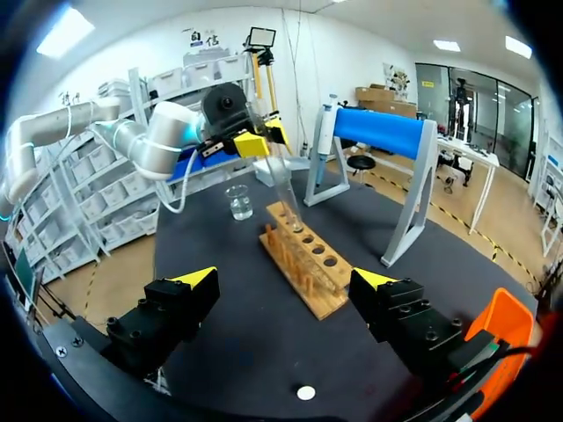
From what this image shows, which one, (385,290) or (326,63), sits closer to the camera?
(385,290)

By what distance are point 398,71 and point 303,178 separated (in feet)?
15.58

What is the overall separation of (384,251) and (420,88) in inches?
243.54

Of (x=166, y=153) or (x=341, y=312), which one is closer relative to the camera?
(x=341, y=312)

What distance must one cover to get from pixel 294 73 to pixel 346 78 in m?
1.08

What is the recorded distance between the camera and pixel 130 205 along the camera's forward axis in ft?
5.52

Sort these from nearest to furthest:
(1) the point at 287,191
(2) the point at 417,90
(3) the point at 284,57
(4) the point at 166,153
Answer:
(1) the point at 287,191 < (4) the point at 166,153 < (3) the point at 284,57 < (2) the point at 417,90

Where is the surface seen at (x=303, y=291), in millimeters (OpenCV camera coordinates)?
(32, 150, 296)

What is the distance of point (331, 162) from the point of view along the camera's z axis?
9.199 ft

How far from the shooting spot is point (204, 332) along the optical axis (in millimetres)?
248

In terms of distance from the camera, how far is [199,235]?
488 millimetres

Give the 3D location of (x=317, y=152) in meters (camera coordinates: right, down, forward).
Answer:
(0.083, -0.137, 0.466)

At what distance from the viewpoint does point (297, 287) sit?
0.30 meters

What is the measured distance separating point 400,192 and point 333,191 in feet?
5.81

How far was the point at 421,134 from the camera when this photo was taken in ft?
0.72

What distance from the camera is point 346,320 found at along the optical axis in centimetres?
24.8

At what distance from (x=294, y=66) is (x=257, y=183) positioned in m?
2.40

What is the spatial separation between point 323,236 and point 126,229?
218.5 cm

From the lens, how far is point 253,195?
0.64 meters

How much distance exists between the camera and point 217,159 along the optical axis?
1.71 meters

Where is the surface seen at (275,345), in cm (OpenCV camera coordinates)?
(-1.5, 21.9, 22.9)

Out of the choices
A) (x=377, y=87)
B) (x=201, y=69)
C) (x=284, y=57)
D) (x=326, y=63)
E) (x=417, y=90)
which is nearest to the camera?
(x=201, y=69)

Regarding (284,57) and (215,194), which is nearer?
(215,194)
